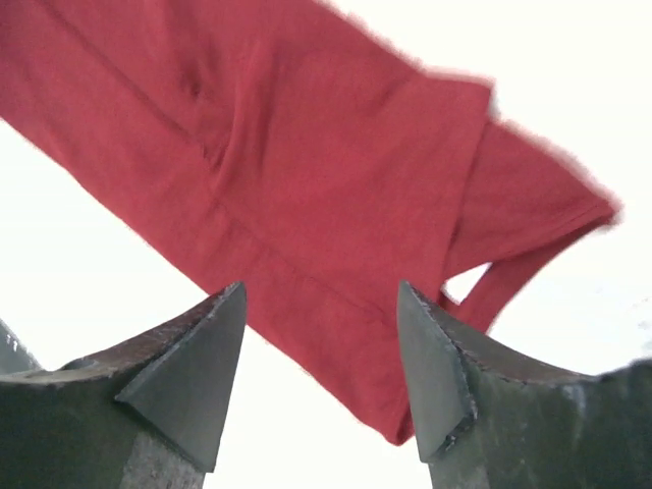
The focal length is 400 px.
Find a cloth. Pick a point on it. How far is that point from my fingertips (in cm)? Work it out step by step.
Where the fingertips would meet: at (319, 292), depth ≈ 14.9 cm
Cloth: at (306, 174), depth ≈ 28.2 cm
Forward = object depth − fingertip depth = 28.2 − 14.9 = 13.3 cm
Right of the fingertips ≈ -1.4 cm
Down from the fingertips ≈ -6.6 cm
Total distance = √(forward² + right² + down²) = √(13.3² + (-1.4)² + (-6.6)²) = 14.9 cm
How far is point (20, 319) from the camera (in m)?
0.422
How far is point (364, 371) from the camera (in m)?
0.295
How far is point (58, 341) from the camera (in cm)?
41.0
